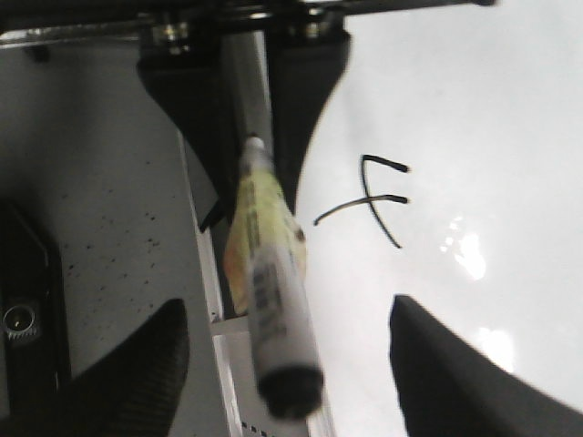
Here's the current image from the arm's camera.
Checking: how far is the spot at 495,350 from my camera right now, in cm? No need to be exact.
Approximately 26 cm
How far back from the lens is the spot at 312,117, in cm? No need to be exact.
Approximately 15 cm
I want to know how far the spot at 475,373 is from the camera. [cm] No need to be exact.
Approximately 8 cm
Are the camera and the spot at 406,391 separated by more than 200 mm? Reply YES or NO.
NO
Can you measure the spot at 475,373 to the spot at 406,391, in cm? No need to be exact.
Approximately 3 cm
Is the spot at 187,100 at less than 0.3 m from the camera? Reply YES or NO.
YES
